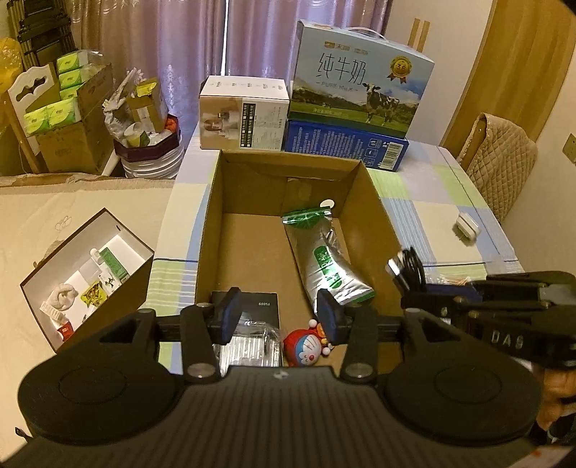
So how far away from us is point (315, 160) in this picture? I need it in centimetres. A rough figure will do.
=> Point (315, 160) sits about 38 centimetres away.
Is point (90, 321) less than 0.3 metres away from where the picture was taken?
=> No
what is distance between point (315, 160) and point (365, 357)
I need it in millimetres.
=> It comes to 344 millimetres.
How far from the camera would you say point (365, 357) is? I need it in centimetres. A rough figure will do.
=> 7 centimetres, roughly.
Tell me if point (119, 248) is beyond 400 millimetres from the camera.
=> Yes
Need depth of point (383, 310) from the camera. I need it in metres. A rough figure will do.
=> I'd say 0.31 metres.
